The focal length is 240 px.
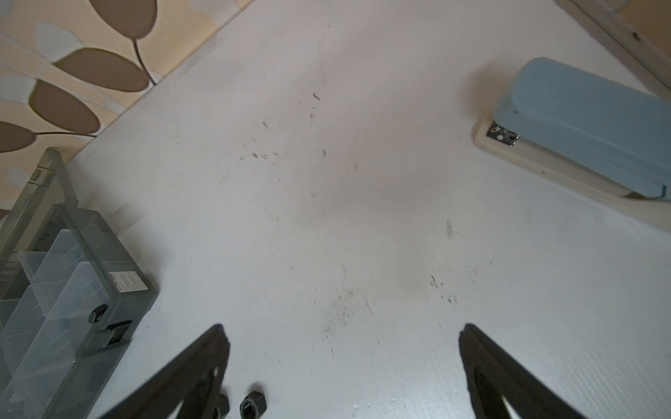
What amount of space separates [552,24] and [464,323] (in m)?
0.25

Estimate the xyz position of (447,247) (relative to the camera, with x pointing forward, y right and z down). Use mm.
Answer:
(197, 89, 33)

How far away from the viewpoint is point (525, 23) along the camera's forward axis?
21.0 centimetres

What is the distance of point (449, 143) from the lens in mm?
212

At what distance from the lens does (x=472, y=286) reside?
0.19 metres

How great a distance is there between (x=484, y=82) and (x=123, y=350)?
0.49 m

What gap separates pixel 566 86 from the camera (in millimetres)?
134

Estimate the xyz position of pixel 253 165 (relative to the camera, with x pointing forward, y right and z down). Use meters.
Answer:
(0.282, -0.106, -0.045)

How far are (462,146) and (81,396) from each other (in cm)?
48.7

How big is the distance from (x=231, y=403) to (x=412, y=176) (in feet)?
0.90

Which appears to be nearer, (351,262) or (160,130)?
(351,262)

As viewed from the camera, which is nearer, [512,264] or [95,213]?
[512,264]

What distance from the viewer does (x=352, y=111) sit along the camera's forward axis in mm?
251

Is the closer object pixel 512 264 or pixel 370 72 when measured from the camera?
pixel 512 264

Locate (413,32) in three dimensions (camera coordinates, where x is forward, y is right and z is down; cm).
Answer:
(24.5, 7.6, -16.8)

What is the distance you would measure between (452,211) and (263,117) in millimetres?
237

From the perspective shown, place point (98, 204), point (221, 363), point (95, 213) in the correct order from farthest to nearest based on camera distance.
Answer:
1. point (98, 204)
2. point (95, 213)
3. point (221, 363)

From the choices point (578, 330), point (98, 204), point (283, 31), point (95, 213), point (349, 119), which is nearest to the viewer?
point (578, 330)

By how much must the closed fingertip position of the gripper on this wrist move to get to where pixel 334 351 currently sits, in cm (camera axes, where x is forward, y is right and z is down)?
(11.6, -0.7, 7.2)

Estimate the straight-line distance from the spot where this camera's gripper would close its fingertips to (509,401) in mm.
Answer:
55

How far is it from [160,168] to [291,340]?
0.972ft

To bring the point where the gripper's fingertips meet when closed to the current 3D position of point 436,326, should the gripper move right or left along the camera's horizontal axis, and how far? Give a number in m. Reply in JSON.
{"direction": "right", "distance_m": 0.076}

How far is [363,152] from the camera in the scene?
9.37 inches

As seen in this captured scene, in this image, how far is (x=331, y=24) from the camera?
284 millimetres

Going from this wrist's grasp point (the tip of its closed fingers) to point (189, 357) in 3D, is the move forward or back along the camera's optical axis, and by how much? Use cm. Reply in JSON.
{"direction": "back", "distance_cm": 1.9}

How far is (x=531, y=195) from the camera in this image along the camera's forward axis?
0.18 metres

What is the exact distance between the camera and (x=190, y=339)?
10.46 inches
